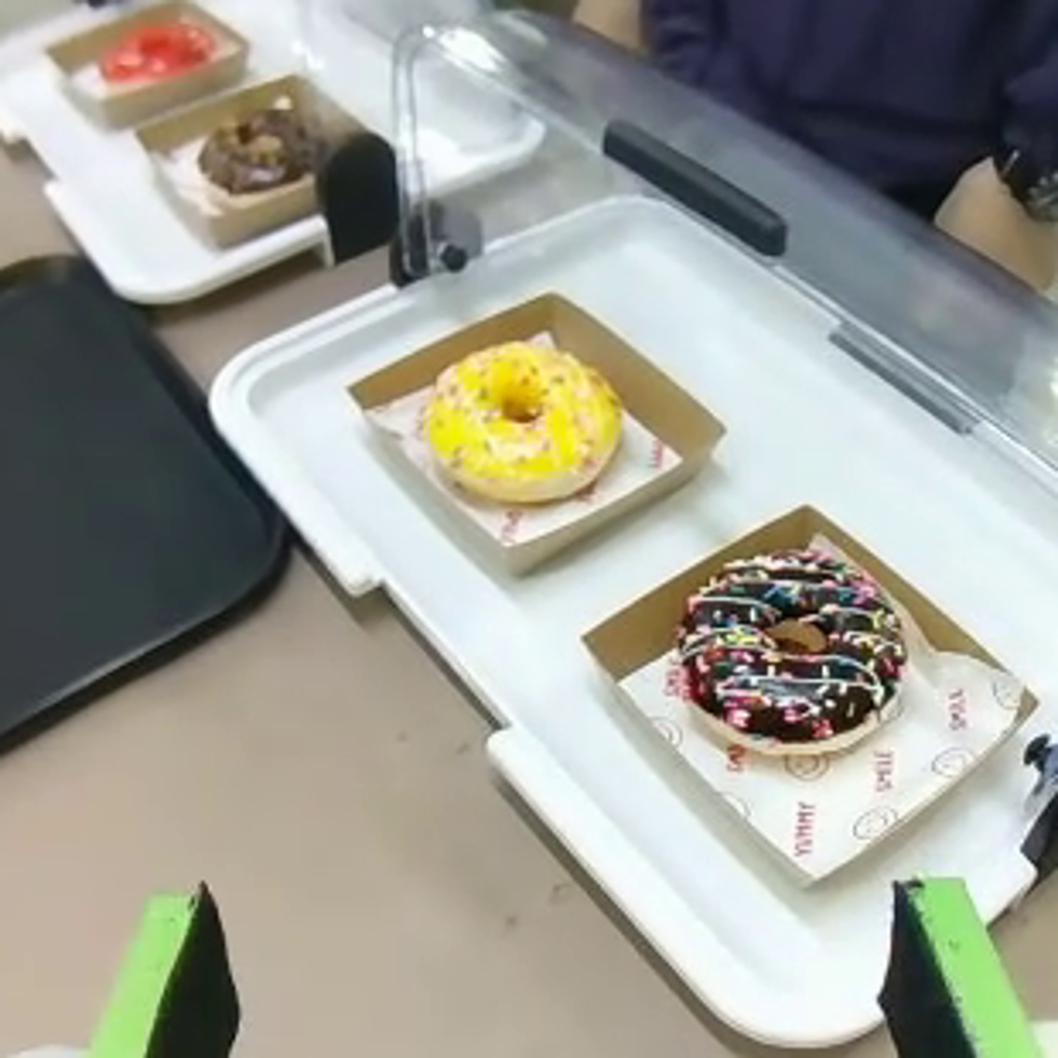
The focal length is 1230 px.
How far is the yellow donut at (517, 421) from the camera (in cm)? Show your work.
Physical size ~ 9.2 cm
Opposite edges: (424, 423), (619, 423)
Size in the image = 619 - 424 = 195 px
Depth = focal length * physical size / size in the image = 1230 * 9.2 / 195 = 58.0 cm
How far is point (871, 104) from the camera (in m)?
0.81
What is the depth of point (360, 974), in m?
0.43
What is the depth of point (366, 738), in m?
0.50
